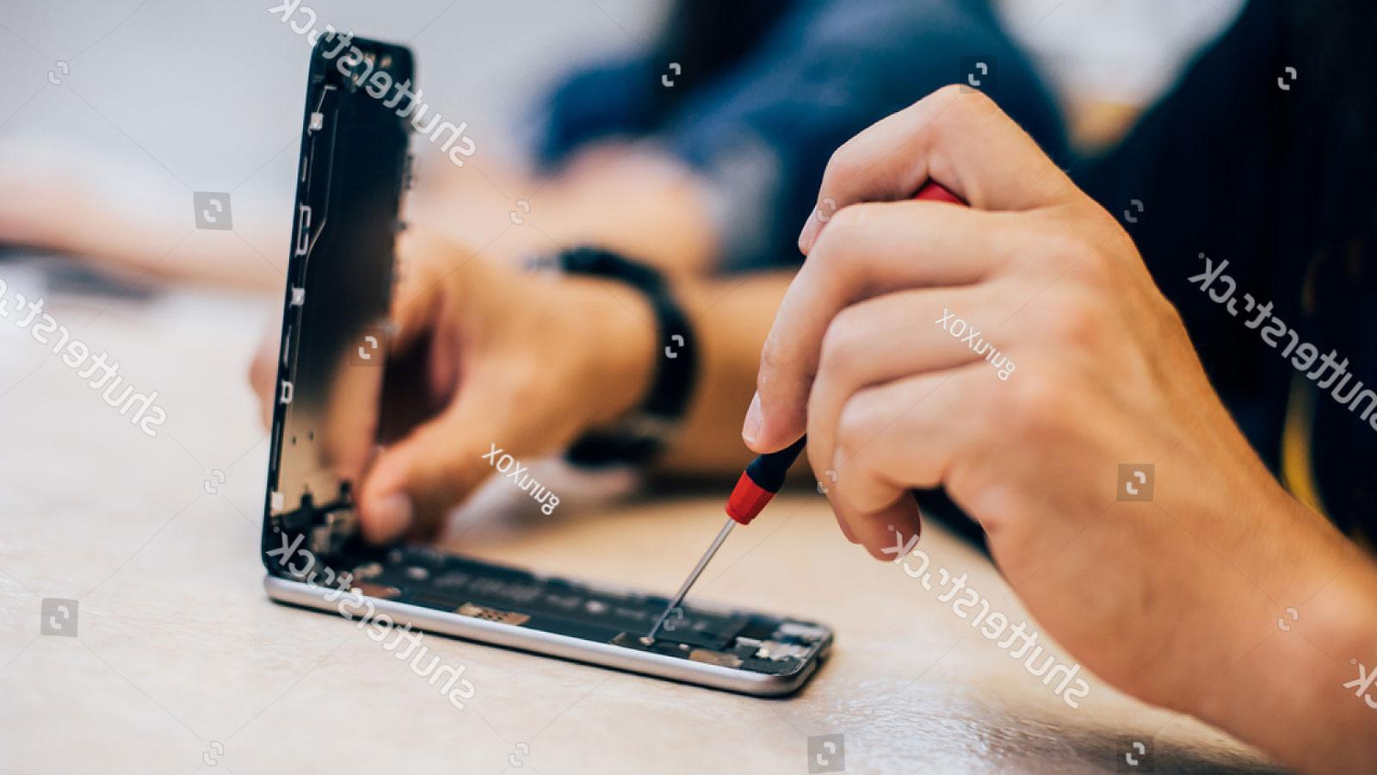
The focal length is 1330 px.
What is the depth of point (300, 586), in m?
0.276
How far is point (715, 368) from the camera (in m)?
0.480
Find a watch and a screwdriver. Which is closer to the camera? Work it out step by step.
Watch: at (664, 380), depth ≈ 47.1 cm
Screwdriver: at (764, 474), depth ≈ 26.3 cm
Comparison: 26.3 < 47.1
Closer to the camera: screwdriver
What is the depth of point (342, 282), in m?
0.296
